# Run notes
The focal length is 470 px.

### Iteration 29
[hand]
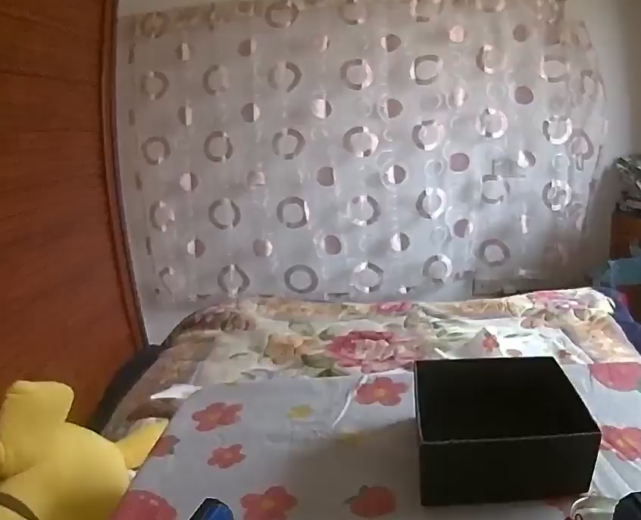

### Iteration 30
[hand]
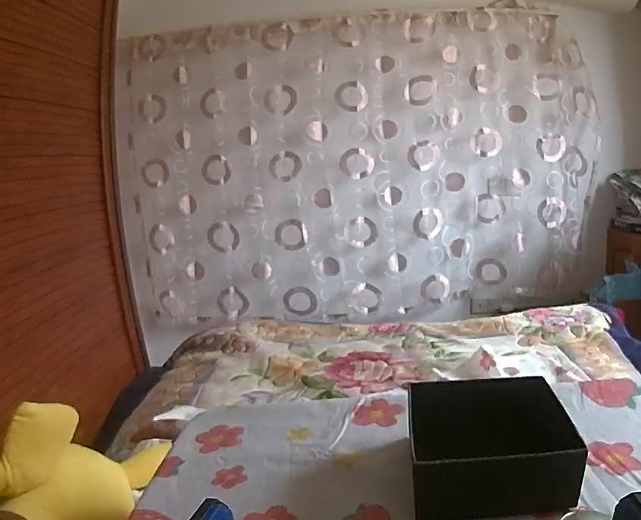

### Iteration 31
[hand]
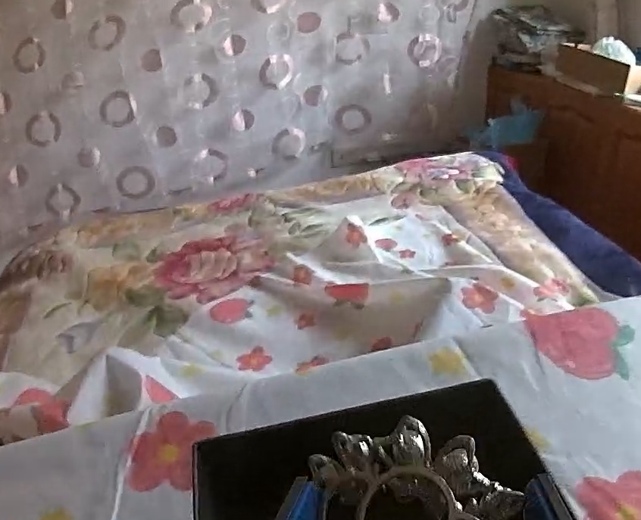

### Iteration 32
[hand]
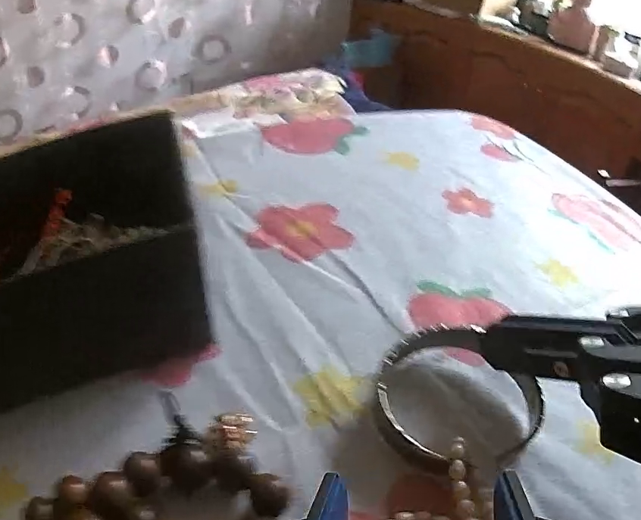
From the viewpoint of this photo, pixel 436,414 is 0.16 m away.
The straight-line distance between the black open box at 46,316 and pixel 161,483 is 0.07 m.
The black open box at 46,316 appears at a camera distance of 0.14 m.
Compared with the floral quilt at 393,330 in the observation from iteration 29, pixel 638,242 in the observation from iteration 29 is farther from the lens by 0.51 m.
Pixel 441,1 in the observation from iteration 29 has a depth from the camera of 1.91 m.
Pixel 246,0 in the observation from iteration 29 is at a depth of 1.97 m.
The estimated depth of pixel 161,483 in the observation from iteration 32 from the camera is 0.12 m.
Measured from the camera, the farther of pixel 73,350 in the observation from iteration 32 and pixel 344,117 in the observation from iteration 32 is pixel 344,117 in the observation from iteration 32.
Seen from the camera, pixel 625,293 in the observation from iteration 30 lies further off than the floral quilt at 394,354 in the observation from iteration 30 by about 0.38 m.
